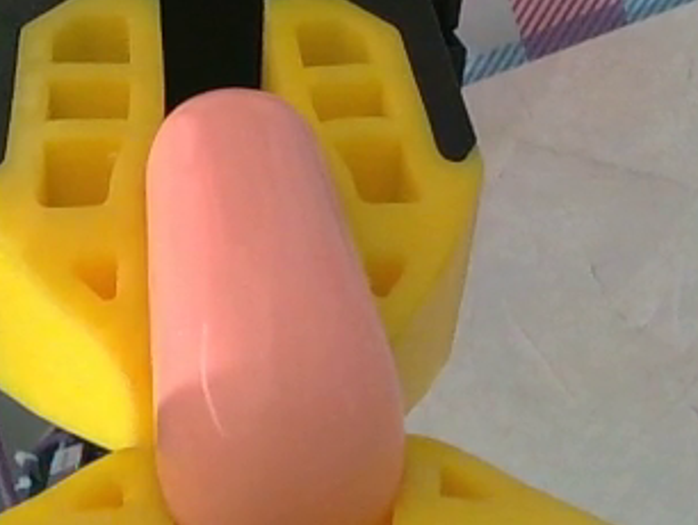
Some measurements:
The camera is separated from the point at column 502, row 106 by 0.684 meters.
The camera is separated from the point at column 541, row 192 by 0.604 meters.
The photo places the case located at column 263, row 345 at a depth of 0.071 meters.
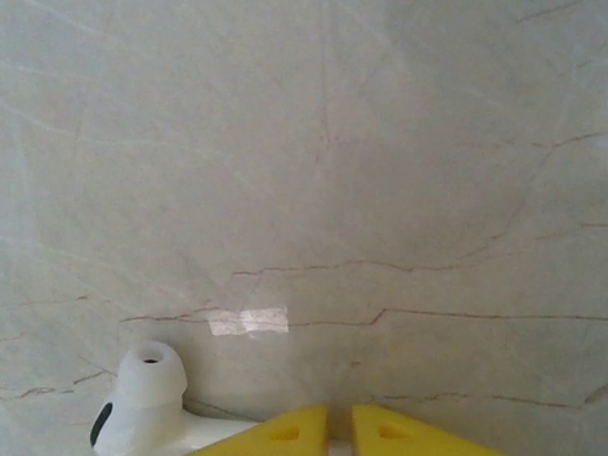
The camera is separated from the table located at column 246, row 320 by 0.089 meters.
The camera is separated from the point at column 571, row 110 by 0.061 meters.
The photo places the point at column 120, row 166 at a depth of 0.085 meters.
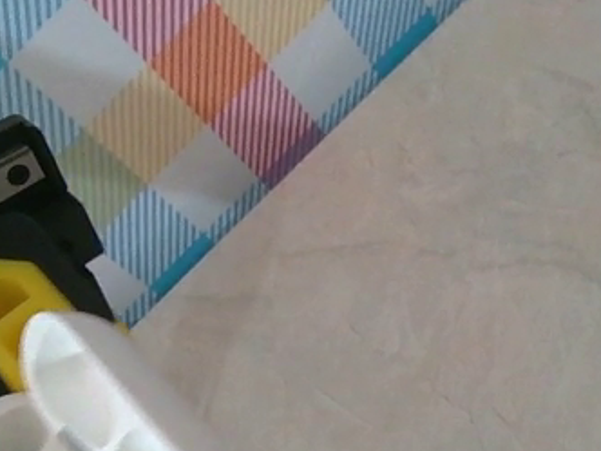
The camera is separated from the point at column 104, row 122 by 0.705 meters.
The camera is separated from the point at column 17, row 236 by 0.161 meters.
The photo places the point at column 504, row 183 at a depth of 0.553 meters.
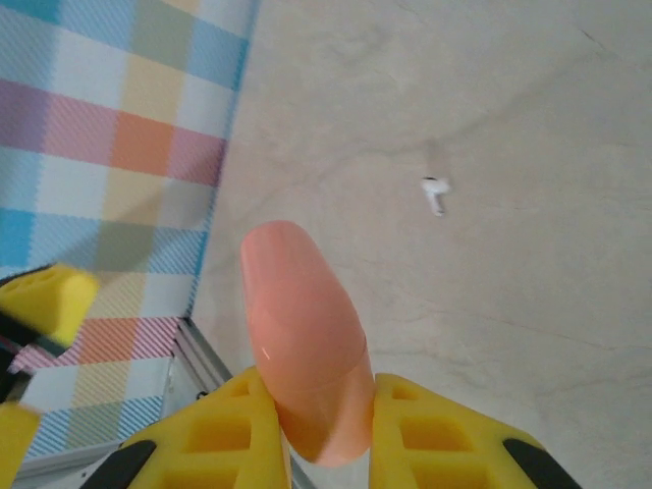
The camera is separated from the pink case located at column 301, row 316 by 0.076 meters.
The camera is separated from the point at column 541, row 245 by 0.265 meters.
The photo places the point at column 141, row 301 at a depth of 0.717 meters.
